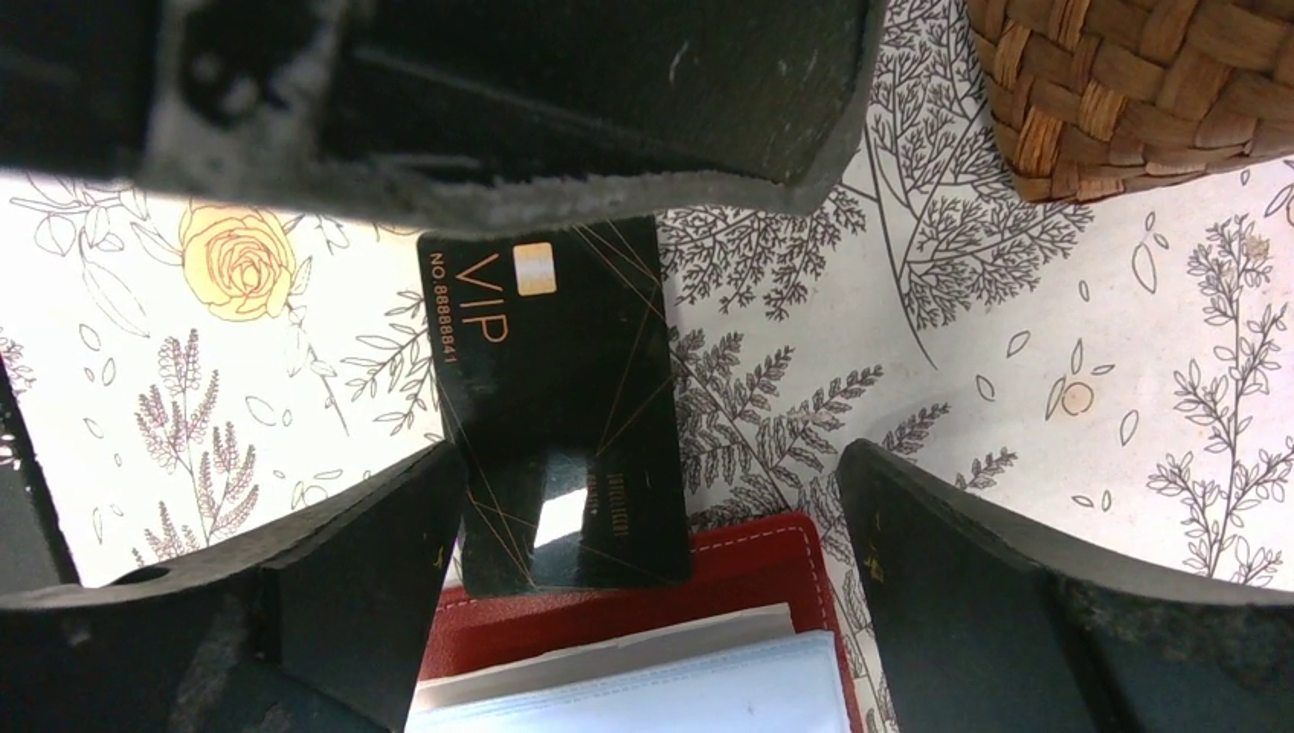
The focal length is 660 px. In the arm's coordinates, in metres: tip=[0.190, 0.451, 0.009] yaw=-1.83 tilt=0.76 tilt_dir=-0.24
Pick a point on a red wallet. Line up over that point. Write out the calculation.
Red wallet: at (757, 558)
Going straight down, the gripper lands at: (649, 453)
Error right in the image: about 0.025 m
Error up in the image: about -0.024 m
Image right, in the arm's axes = (cos(yaw), sin(yaw)) = (cos(-1.83), sin(-1.83)) = (-0.256, -0.967)
Image up, in the arm's axes = (-sin(yaw), cos(yaw)) = (0.967, -0.256)
Move = error right * image right + error up * image up = 0.025 * (-0.256, -0.967) + (-0.024) * (0.967, -0.256) = (-0.030, -0.018) m
Goal = tip + move = (0.190, 0.451) + (-0.030, -0.018) = (0.160, 0.433) m
Length of the move = sqrt((-0.030)^2 + (-0.018)^2) = 0.035 m
Lined up to begin with (within 0.02 m)? 0.035 >= 0.02, so no
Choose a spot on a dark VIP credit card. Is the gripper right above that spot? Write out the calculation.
Dark VIP credit card: at (545, 304)
Going straight down, the gripper lands at: (649, 453)
Error right in the image: about -0.024 m
Error up in the image: about 0.034 m
Image right, in the arm's axes = (cos(yaw), sin(yaw)) = (cos(-1.83), sin(-1.83)) = (-0.256, -0.967)
Image up, in the arm's axes = (-sin(yaw), cos(yaw)) = (0.967, -0.256)
Move = error right * image right + error up * image up = -0.024 * (-0.256, -0.967) + 0.034 * (0.967, -0.256) = (0.039, 0.015) m
Goal = tip + move = (0.190, 0.451) + (0.039, 0.015) = (0.229, 0.466) m
Length of the move = sqrt(0.039^2 + 0.015^2) = 0.042 m
Lined up (within 0.02 m)? 0.042 >= 0.02, so no
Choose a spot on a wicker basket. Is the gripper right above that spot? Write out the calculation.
Wicker basket: at (1139, 84)
Going straight down, the gripper lands at: (649, 453)
Error right in the image: about 0.076 m
Error up in the image: about 0.068 m
Image right, in the arm's axes = (cos(yaw), sin(yaw)) = (cos(-1.83), sin(-1.83)) = (-0.256, -0.967)
Image up, in the arm's axes = (-sin(yaw), cos(yaw)) = (0.967, -0.256)
Move = error right * image right + error up * image up = 0.076 * (-0.256, -0.967) + 0.068 * (0.967, -0.256) = (0.046, -0.091) m
Goal = tip + move = (0.190, 0.451) + (0.046, -0.091) = (0.236, 0.360) m
Length of the move = sqrt(0.046^2 + (-0.091)^2) = 0.102 m
Lined up (within 0.02 m)? 0.102 >= 0.02, so no
